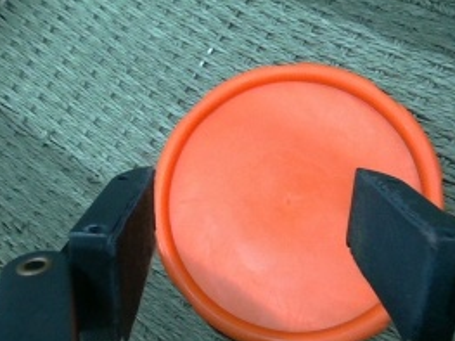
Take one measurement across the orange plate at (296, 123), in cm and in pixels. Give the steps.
True span ≈ 14.9 cm
Edges: (230, 337), (349, 73)
Span in the image = √((349 − 230)² + (337 − 73)²) = 290 px
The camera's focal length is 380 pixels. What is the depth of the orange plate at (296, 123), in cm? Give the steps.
Depth = focal length × true span / span in the image = 380 × 14.9 / 290 = 19.5 cm
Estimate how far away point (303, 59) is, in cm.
23.5
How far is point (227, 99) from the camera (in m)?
0.216
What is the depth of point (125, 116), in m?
0.259
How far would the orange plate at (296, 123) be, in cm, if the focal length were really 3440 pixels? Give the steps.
Depth = focal length × true span / span in the image = 3440 × 14.9 / 290 = 176.7 cm
